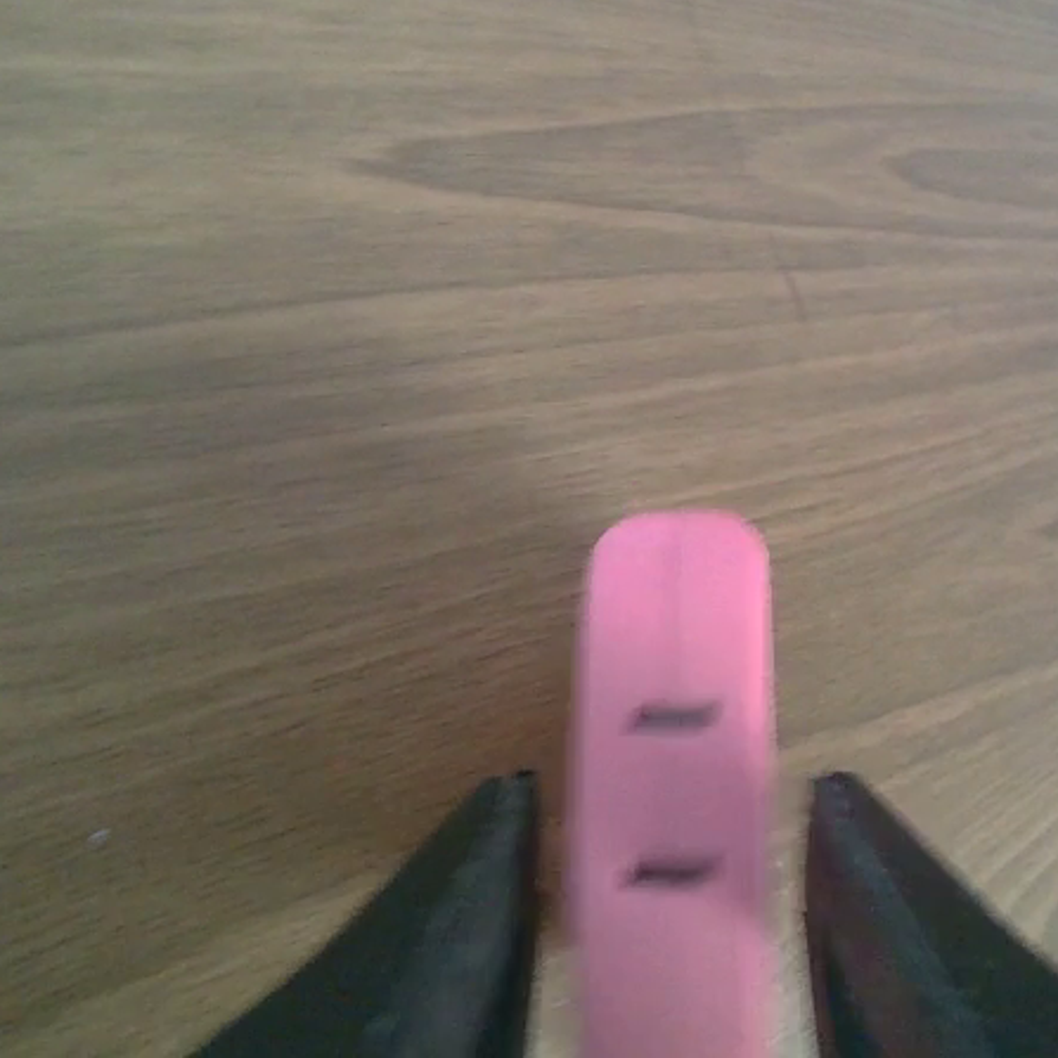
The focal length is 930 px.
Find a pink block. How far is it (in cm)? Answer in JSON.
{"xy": [673, 737], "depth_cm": 7.7}
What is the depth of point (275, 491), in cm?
12.7
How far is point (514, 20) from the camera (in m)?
0.173
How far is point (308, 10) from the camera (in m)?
0.151
